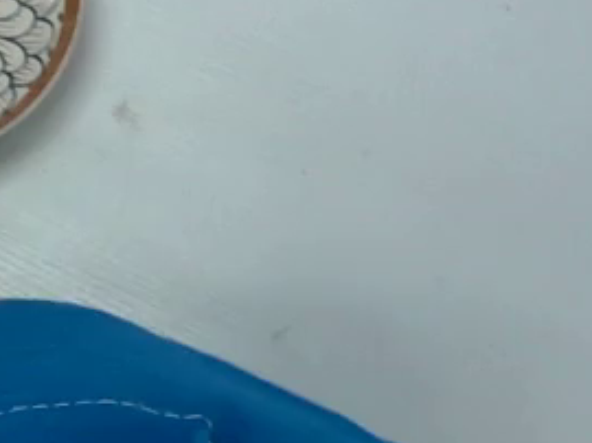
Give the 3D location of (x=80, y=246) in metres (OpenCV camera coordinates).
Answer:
(-0.120, 0.014, 0.470)

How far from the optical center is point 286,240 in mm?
493

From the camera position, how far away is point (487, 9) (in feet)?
1.821

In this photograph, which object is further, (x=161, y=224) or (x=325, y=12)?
(x=325, y=12)

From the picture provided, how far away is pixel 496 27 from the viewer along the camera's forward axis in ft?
1.815

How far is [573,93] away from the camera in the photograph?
0.551m

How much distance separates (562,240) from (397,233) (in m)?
0.097

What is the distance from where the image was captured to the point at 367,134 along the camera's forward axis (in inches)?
20.42

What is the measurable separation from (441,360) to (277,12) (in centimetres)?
22.4

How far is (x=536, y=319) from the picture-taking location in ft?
1.668

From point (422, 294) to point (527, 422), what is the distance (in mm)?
91

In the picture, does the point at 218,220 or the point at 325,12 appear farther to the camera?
the point at 325,12

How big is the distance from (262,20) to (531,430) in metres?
0.281

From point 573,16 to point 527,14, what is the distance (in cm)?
2.9

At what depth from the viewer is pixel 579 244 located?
527 millimetres

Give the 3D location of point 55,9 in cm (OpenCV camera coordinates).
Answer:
(-13.6, -12.0, 48.7)

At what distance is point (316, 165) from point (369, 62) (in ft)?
0.238

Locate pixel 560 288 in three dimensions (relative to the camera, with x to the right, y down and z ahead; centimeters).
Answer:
(14.9, 4.0, 51.7)

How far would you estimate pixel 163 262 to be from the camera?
18.73 inches

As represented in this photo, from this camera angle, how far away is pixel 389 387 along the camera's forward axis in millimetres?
479

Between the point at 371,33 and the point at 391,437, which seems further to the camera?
the point at 371,33
